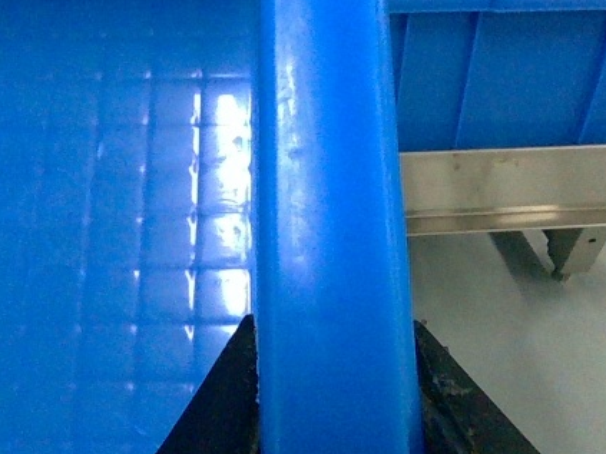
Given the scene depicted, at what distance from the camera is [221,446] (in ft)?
0.222

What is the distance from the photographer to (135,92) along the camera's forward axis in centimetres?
24.5

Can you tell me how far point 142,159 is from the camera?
0.239 meters

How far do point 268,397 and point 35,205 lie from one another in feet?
0.642

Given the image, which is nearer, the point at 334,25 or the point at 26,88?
the point at 334,25

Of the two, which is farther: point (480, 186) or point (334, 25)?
point (480, 186)

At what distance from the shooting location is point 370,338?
70 mm

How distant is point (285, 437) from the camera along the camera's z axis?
67 mm

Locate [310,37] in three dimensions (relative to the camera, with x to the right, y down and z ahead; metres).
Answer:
(0.001, -0.027, 0.080)

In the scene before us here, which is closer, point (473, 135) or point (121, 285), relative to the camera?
point (121, 285)

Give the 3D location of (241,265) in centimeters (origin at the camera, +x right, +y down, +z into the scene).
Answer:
(-2.5, 1.5, 23.0)

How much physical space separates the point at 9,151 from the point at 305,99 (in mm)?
201

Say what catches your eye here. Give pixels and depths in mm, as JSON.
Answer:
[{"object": "steel rack", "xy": [547, 184], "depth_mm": 646}]

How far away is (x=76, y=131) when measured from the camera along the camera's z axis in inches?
9.43

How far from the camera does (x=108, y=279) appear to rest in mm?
226

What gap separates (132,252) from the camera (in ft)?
0.752

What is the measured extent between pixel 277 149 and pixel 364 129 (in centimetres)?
1.2

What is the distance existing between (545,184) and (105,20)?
1.737 ft
